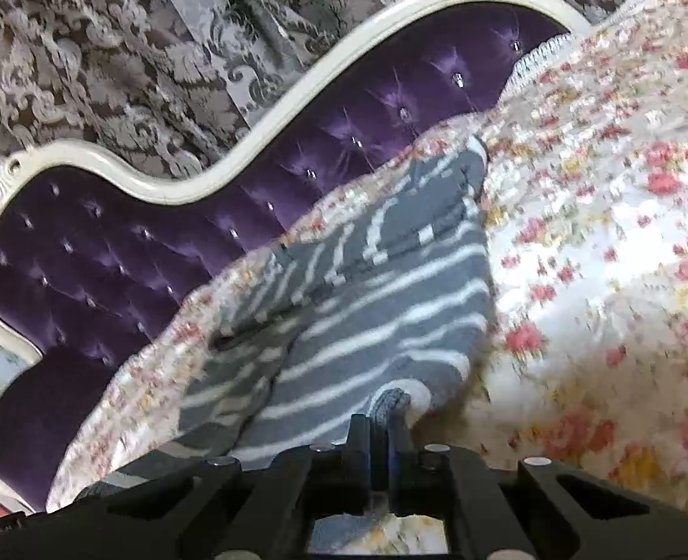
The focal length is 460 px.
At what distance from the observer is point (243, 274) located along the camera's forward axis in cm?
71.5

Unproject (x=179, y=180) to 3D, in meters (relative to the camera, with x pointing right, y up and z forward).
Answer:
(-0.322, 0.198, 0.856)

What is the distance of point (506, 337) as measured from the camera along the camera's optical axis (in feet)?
0.80

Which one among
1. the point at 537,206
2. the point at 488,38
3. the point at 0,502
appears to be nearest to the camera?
the point at 537,206

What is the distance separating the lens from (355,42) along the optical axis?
25.62 inches

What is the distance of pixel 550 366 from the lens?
0.21m

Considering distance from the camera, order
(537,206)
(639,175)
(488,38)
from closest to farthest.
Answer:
1. (639,175)
2. (537,206)
3. (488,38)

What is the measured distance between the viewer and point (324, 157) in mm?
722

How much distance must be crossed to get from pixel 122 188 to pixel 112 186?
24 millimetres

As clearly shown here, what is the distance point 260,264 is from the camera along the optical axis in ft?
2.30

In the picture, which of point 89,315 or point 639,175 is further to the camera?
point 89,315

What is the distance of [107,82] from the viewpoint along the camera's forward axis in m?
0.74

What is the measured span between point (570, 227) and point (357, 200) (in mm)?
365

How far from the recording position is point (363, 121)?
679 millimetres

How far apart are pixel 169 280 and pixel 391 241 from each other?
2.032 feet

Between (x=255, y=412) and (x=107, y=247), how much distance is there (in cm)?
69.7

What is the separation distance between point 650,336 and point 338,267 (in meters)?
0.29

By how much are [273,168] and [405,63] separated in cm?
27.6

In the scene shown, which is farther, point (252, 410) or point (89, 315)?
point (89, 315)

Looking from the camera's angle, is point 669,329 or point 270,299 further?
point 270,299

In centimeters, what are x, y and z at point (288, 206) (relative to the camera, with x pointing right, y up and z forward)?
(-9.4, 12.6, 78.1)

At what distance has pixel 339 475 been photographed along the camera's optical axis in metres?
0.09

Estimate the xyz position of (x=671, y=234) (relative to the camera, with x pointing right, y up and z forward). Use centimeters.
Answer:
(18.4, 3.0, 21.5)
